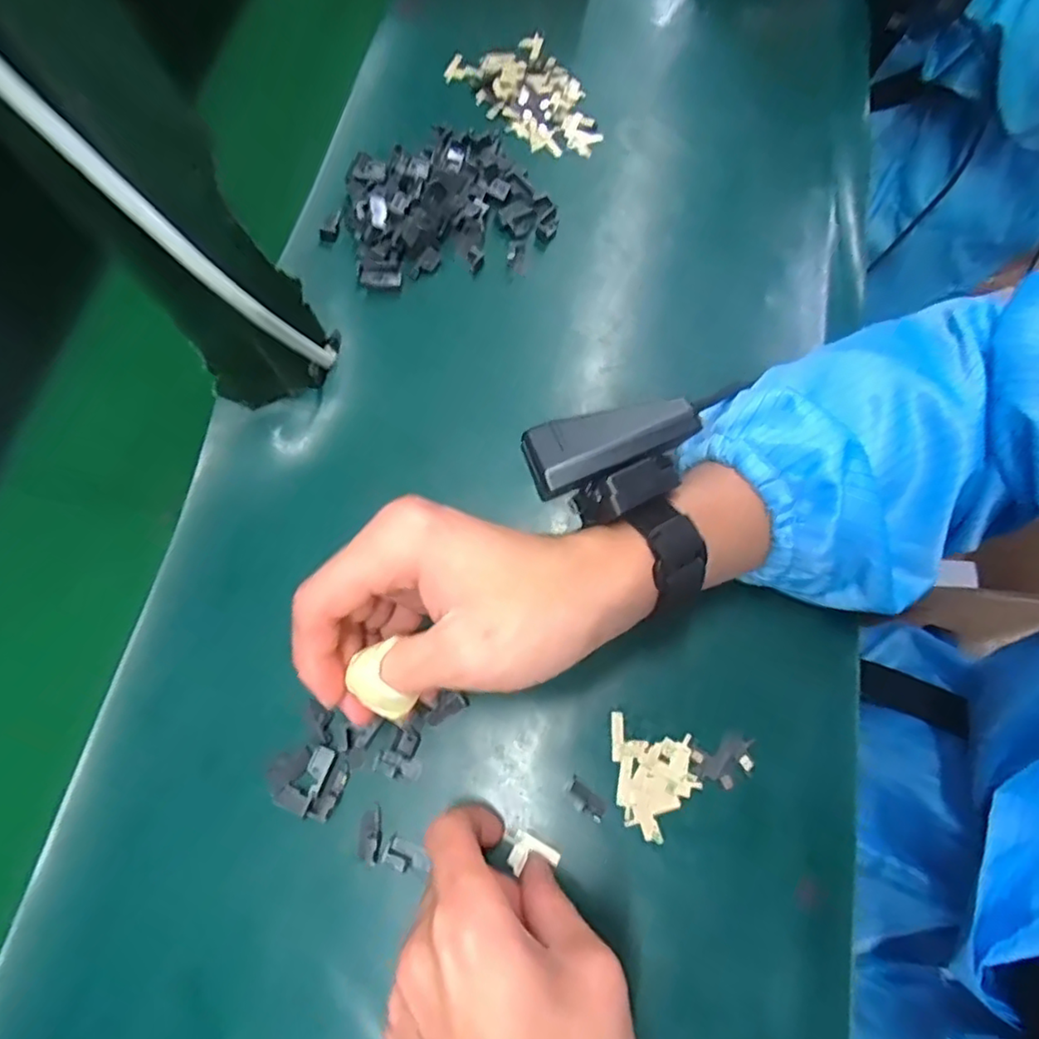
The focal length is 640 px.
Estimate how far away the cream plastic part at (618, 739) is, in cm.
30.0
